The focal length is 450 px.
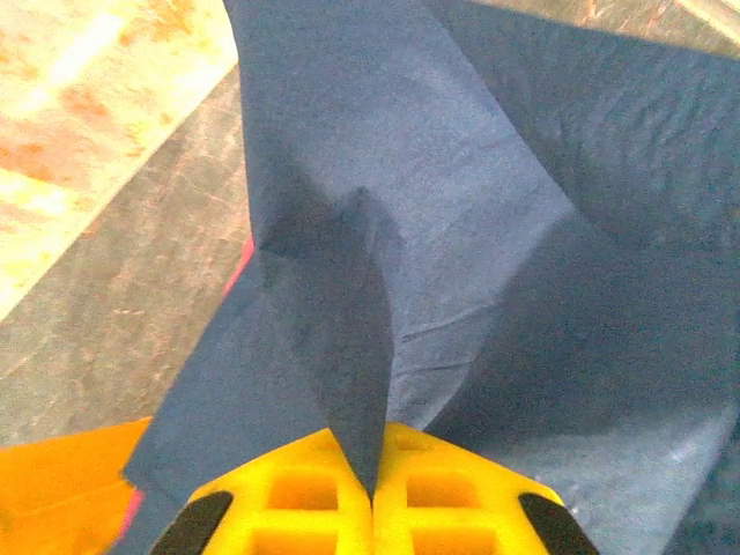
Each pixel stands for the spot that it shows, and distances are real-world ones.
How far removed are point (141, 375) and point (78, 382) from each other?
2.16 inches

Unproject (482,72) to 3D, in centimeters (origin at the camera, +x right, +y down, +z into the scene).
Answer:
(3.6, -6.7, 14.9)

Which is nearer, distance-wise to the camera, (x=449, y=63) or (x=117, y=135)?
(x=449, y=63)

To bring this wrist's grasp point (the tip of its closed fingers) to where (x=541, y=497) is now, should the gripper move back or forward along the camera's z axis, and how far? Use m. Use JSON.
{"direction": "back", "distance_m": 0.031}

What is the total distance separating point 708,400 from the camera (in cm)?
11.0

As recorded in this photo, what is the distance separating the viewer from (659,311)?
0.12m

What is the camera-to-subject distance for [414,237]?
148 millimetres

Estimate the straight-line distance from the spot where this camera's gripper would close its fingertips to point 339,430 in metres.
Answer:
0.01

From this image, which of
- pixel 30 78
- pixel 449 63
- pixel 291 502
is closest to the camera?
pixel 291 502

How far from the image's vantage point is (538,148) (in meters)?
0.14

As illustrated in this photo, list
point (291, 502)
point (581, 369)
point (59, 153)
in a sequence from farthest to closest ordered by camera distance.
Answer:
point (59, 153) → point (581, 369) → point (291, 502)

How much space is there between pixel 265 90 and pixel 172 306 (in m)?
0.15

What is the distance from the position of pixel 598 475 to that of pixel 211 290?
205mm

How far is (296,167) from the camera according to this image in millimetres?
159

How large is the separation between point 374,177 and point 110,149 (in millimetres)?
230

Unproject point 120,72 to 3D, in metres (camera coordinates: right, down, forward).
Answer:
(-0.151, -0.119, 0.265)

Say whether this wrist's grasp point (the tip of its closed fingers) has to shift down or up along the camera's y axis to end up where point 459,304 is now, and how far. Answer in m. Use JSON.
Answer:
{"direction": "up", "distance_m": 0.026}

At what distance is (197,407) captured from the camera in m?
0.16

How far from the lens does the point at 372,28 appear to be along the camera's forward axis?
16.3 centimetres

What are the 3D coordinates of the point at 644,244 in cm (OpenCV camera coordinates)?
(7.5, -0.8, 12.5)

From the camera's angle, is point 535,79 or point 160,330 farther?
point 160,330

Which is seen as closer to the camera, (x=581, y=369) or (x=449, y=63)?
(x=581, y=369)

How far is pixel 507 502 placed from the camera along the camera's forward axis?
0.06 m

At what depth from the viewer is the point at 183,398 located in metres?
0.16

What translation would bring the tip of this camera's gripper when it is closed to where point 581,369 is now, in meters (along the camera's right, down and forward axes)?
(0.056, -0.009, 0.029)

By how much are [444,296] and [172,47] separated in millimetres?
242

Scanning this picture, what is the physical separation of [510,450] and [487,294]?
0.04 meters
